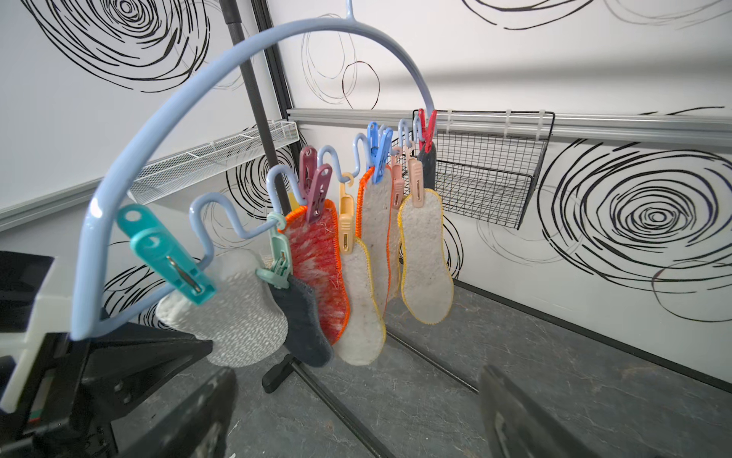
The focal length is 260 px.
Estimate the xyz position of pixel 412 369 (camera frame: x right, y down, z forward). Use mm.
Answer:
(112, 273, 529)

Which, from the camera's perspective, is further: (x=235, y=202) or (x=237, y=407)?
(x=235, y=202)

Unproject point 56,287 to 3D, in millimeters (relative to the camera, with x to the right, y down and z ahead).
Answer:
(-163, 30, 137)

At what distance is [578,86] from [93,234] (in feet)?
1.941

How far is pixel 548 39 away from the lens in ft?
1.324

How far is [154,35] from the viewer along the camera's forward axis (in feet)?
1.877

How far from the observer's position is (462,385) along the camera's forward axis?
1.615 feet

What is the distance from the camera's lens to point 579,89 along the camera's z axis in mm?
410

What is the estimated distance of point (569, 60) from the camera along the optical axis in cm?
40.1

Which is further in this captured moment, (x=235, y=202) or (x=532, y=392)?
(x=235, y=202)

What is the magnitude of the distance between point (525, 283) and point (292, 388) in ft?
1.916

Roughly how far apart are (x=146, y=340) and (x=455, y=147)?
58.7 cm

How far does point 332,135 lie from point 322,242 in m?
0.656

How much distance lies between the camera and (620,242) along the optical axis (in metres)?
0.484

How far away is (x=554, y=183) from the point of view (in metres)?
0.505

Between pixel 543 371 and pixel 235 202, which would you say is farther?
pixel 235 202

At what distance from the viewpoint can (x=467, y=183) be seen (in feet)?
1.981
